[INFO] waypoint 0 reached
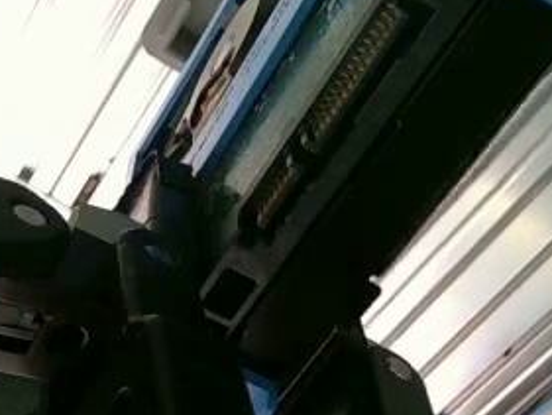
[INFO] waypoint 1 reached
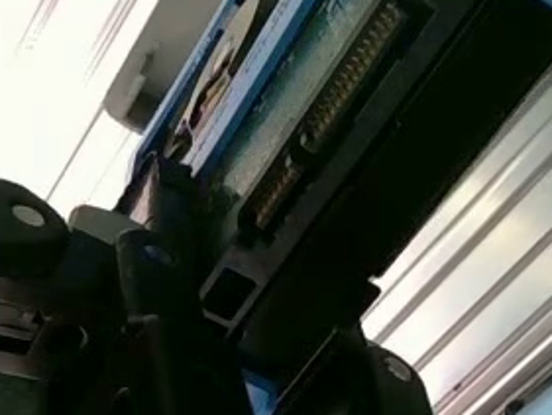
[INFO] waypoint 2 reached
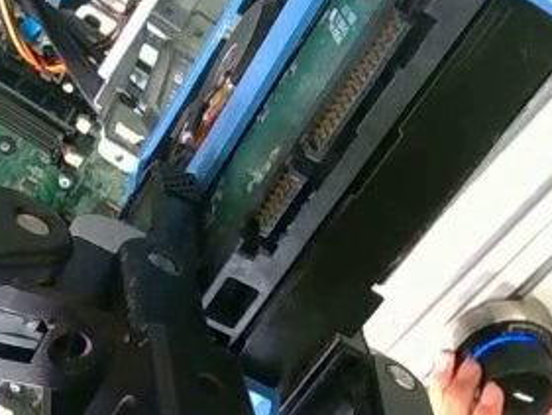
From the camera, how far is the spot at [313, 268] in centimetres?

13.0cm

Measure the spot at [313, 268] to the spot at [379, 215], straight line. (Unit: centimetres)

1.4cm

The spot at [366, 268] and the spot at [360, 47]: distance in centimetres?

3.5cm

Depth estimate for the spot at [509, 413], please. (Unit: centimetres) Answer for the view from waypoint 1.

59.4cm

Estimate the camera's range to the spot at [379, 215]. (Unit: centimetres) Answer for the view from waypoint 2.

12.8cm

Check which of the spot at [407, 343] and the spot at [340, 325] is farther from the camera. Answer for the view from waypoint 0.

the spot at [407, 343]

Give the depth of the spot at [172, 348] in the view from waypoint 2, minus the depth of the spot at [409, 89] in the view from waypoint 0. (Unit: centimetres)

-2.8cm

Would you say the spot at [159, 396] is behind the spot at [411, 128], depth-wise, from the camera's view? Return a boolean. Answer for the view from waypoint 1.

false

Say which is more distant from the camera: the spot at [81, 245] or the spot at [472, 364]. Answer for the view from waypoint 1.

the spot at [472, 364]

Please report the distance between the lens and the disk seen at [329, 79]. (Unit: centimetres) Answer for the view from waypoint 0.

12.6cm

